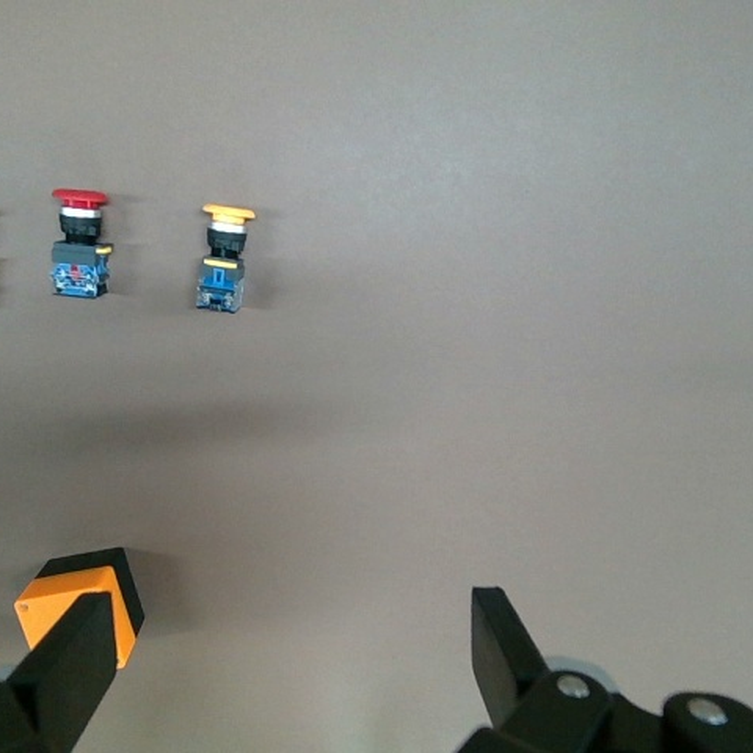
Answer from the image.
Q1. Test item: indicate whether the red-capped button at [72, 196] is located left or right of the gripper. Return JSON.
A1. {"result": "left"}

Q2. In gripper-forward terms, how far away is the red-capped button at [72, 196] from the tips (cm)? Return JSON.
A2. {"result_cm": 29.4}

